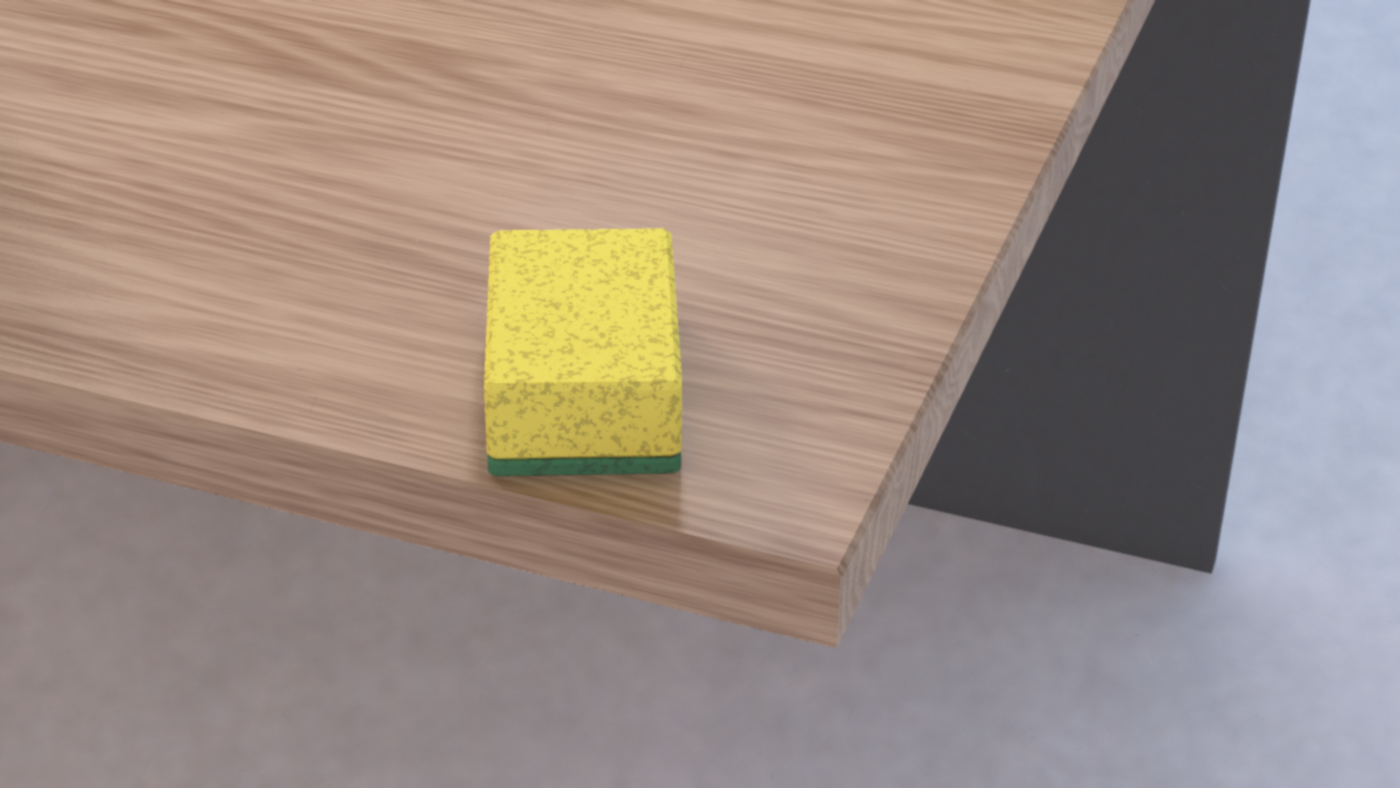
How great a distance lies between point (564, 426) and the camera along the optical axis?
0.76 m

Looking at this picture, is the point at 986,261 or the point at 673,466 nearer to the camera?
the point at 673,466

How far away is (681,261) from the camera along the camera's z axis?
2.872 feet

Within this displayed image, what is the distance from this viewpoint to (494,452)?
2.515ft

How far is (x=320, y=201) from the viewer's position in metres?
0.91

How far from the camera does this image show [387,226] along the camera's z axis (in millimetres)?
891

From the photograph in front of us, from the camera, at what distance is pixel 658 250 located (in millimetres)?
817

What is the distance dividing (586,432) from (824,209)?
18.0 centimetres

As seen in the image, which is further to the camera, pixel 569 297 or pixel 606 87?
pixel 606 87

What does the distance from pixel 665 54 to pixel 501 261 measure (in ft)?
0.71

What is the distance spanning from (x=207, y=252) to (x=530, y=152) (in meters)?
0.13

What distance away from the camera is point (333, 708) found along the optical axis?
1.93 metres

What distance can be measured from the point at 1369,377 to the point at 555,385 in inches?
66.72

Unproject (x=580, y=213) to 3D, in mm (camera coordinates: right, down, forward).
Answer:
(-43, -64, 901)

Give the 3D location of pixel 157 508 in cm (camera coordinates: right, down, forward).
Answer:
(-45.7, 9.7, 213.1)

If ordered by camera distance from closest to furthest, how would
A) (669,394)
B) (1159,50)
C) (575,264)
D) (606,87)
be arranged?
(669,394), (575,264), (606,87), (1159,50)

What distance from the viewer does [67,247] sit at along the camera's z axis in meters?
0.88
